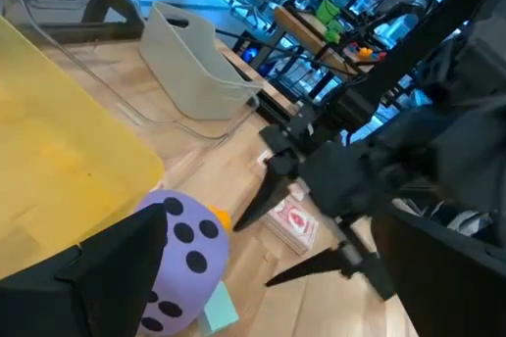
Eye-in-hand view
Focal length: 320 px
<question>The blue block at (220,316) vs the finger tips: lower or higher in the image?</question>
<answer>Lower</answer>
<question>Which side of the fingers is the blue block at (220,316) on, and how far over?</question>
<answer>Left by 0.032 m</answer>
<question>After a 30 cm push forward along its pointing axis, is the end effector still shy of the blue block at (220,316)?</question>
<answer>Nope</answer>
